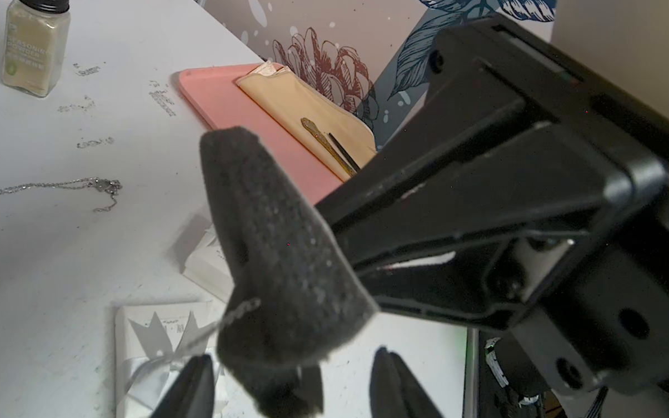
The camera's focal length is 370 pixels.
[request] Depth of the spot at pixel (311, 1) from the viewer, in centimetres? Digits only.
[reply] 67.8
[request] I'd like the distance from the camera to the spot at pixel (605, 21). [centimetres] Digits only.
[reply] 9.7
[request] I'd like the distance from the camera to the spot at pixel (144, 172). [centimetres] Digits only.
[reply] 37.7
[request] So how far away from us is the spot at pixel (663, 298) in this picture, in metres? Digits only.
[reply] 0.098
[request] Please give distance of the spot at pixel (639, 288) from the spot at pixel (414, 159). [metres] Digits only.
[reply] 0.059
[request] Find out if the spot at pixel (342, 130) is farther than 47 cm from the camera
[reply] yes
